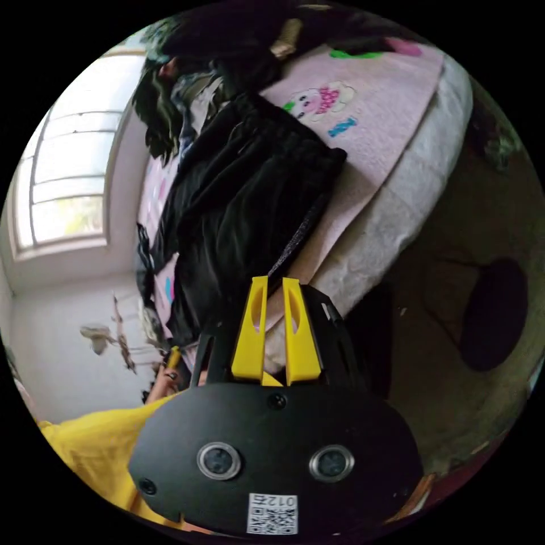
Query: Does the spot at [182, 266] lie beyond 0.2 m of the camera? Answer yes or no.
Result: Yes.
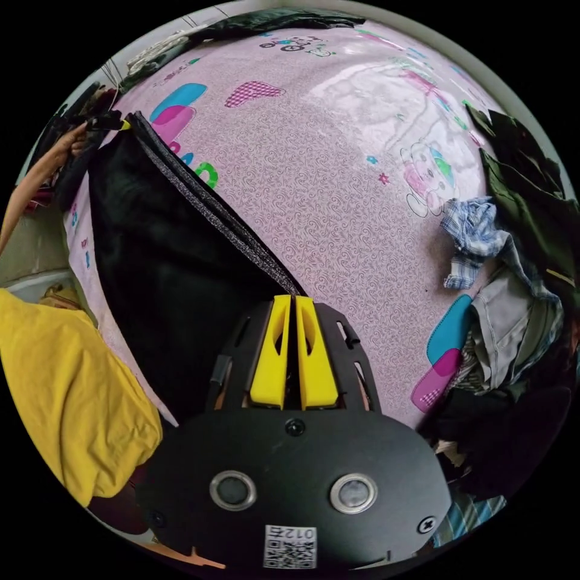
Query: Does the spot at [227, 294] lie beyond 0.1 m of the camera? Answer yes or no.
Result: Yes.
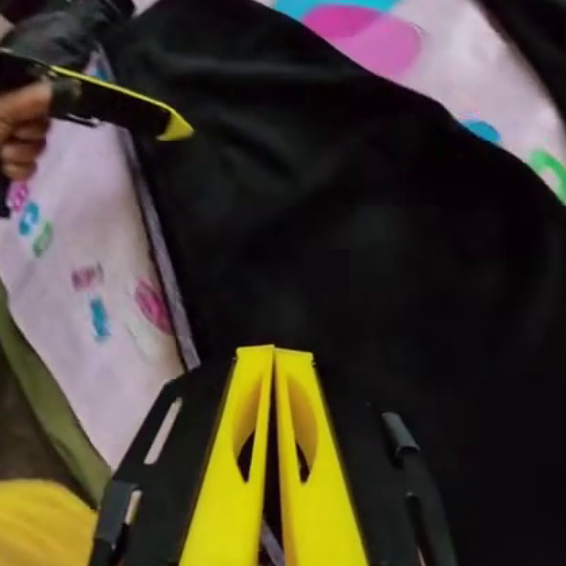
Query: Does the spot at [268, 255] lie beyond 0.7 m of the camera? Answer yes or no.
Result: No.
